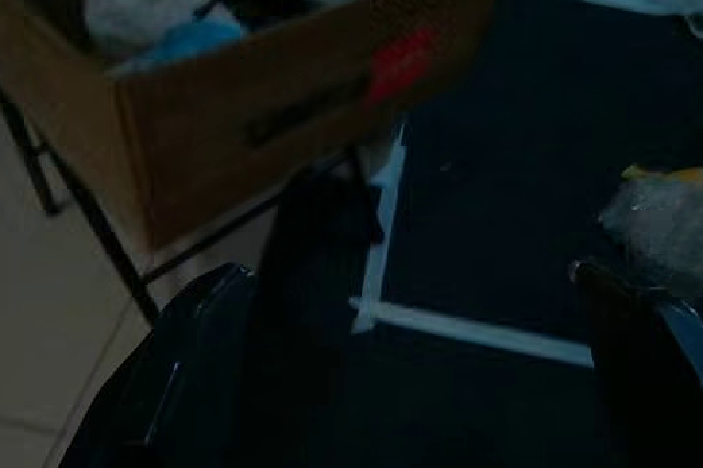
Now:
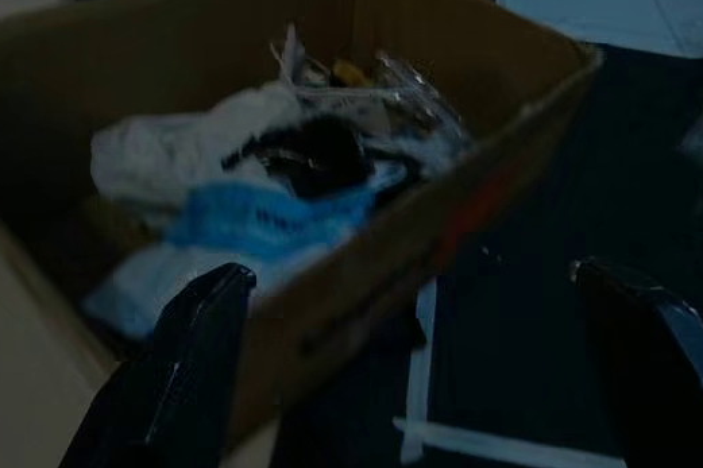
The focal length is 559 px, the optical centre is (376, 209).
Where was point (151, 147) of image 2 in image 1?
out of view
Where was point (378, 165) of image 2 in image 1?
[316, 7]
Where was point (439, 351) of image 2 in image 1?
[394, 247]
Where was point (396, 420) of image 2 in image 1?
[351, 299]
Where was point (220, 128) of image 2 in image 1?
out of view
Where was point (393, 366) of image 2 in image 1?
[353, 255]
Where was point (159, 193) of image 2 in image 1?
[141, 31]
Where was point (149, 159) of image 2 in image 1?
[133, 5]
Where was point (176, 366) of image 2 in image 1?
on the gripper
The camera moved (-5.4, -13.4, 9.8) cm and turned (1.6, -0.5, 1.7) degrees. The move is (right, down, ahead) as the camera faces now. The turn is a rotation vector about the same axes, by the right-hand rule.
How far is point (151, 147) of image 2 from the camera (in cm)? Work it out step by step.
Same point in image 1: out of view, so can't triangulate
Depth ≈ 44.5 cm
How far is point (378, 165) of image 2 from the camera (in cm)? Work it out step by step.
Same point in image 1: (316, 7)
Lens distortion: small
Corrected for the turn = (316, 7) rotated by (-1.6, 0.5, -1.7) degrees = (316, 26)
Shift in y = 26 − 165 = -139 px
Pixels from centre = 26 − 209 = -183 px
Depth = (focal length × move down − pixels from centre × move ahead) ÷ shift = (559 × (-13.4) − (-183) × 9.8) ÷ (-139) = (-7490.6 − (-1793.4)) ÷ (-139) = -5697.2 ÷ (-139) = 41.0 cm
